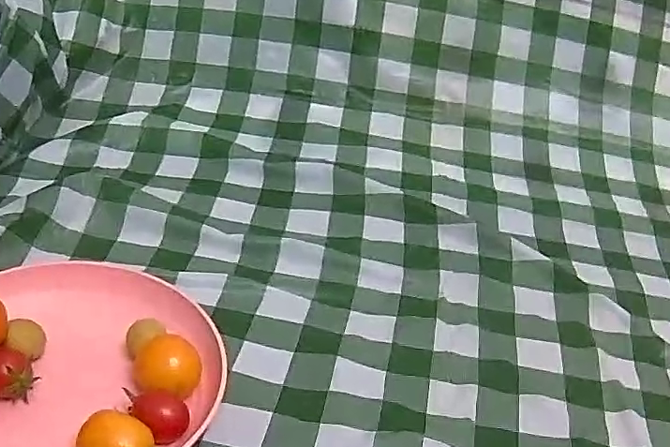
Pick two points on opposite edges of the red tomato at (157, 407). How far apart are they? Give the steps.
Physical size ≈ 3.1 cm
Edge pixels: (143, 392), (182, 435)
Size in pixels = √((182 - 143)² + (435 - 392)²) = 58 px
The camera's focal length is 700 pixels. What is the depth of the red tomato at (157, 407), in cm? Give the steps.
Distance = focal length × physical size / size in pixels = 700 × 3.1 / 58 = 37.4 cm
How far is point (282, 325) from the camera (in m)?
0.465
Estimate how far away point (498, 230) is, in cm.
55.1
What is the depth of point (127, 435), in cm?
34.5
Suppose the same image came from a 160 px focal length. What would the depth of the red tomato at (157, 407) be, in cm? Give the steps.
Distance = focal length × physical size / size in pixels = 160 × 3.1 / 58 = 8.6 cm
